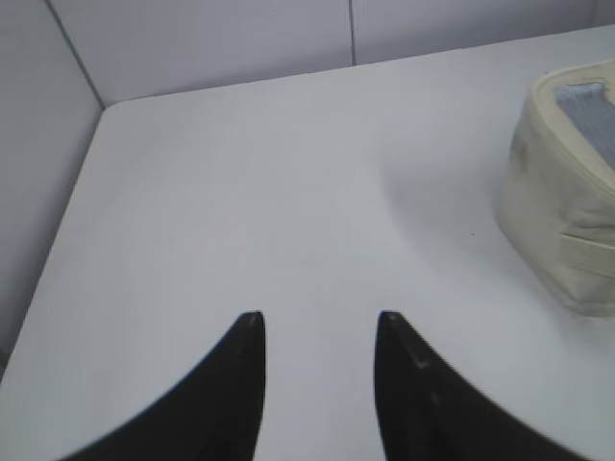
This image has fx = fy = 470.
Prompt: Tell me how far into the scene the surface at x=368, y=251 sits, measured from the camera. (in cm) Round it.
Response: 47 cm

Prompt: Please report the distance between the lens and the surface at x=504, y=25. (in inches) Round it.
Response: 30 in

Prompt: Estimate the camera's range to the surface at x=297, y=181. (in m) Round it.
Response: 0.55 m

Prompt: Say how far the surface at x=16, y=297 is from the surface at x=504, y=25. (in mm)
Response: 775 mm

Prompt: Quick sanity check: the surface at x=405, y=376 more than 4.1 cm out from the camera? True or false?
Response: true

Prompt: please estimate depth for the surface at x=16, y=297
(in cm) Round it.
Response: 50 cm

